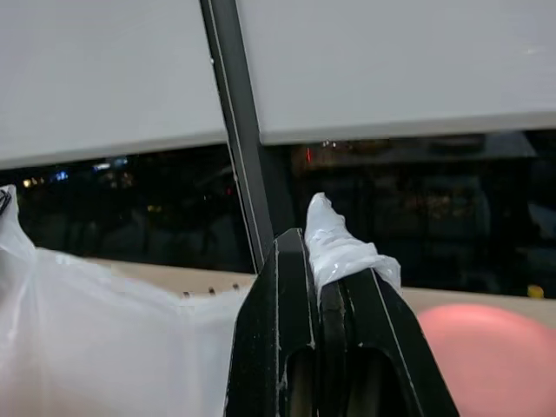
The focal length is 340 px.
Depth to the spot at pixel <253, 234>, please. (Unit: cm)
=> 88 centimetres
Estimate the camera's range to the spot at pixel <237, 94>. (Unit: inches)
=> 28 inches
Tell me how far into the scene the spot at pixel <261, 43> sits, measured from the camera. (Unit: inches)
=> 27 inches
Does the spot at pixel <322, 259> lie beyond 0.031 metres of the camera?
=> yep
